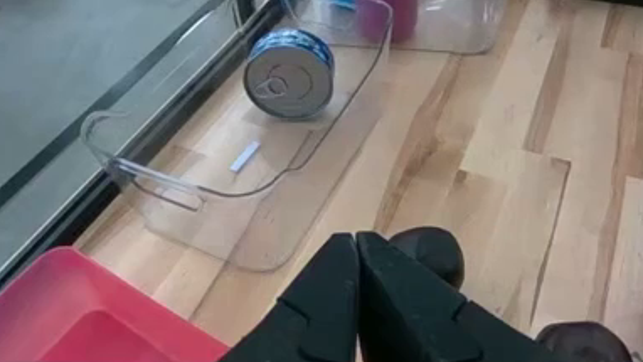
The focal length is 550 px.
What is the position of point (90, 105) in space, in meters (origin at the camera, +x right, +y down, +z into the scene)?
(-0.855, -0.280, 1.973)

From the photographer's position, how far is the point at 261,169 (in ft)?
1.658

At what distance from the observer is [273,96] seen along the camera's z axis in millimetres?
522

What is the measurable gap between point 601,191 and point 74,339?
1.410ft

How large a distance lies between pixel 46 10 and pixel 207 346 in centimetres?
261.1

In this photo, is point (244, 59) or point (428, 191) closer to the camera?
point (428, 191)

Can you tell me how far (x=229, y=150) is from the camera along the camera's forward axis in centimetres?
52.4

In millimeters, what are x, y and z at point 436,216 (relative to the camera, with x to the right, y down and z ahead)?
(94, 29, 454)

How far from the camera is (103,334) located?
393 millimetres

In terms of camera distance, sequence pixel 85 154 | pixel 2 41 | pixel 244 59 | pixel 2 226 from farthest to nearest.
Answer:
pixel 2 41 > pixel 85 154 > pixel 2 226 > pixel 244 59

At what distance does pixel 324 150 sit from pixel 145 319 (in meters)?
0.226

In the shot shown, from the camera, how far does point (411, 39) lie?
0.607 metres

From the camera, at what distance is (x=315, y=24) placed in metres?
0.629

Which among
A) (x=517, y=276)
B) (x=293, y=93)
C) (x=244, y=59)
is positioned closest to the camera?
(x=517, y=276)

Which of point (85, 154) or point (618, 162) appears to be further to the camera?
point (85, 154)

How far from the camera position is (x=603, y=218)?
440mm

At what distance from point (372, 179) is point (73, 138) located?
1649mm

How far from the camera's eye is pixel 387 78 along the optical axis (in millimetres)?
580

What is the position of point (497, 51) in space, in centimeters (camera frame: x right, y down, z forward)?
(19.3, -14.3, 59.8)

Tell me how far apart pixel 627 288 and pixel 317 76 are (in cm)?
30.1

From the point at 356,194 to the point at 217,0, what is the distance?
7.043ft

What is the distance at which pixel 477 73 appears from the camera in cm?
57.5
